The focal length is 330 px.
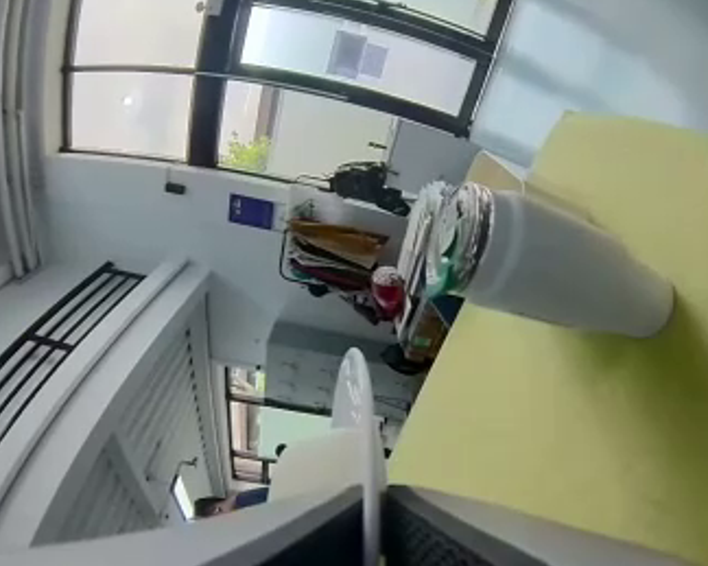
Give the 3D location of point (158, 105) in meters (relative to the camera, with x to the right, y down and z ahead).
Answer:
(-2.013, -1.856, 3.049)

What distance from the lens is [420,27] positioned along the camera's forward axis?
2.63 m

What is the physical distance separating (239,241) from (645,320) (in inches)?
137.09

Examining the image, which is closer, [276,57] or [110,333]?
[110,333]

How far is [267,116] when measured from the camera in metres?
3.13

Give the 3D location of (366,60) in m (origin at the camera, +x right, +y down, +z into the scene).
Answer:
(0.077, -2.072, 2.834)

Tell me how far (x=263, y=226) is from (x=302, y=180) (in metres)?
0.66

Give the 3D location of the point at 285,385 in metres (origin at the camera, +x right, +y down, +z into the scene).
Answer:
(-0.820, 1.182, 3.708)

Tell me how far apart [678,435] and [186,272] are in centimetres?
377.2

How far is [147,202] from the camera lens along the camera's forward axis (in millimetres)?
3204

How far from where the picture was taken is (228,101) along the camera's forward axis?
305.6 centimetres

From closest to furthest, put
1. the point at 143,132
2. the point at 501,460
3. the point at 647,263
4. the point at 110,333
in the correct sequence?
the point at 647,263 < the point at 501,460 < the point at 110,333 < the point at 143,132

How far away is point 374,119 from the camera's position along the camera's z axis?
306.8 centimetres

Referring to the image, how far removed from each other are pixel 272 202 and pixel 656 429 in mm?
3295

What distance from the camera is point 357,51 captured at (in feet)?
9.19

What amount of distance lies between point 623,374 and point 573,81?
199.2 cm

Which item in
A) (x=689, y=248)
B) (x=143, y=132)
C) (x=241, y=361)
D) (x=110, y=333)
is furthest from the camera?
(x=241, y=361)

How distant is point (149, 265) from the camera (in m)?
3.49

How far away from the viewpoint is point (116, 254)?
343.5 centimetres

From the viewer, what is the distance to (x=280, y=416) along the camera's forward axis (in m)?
4.82

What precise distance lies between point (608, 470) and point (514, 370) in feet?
0.76

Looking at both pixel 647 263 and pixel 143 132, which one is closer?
pixel 647 263

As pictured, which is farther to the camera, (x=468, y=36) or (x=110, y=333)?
(x=468, y=36)
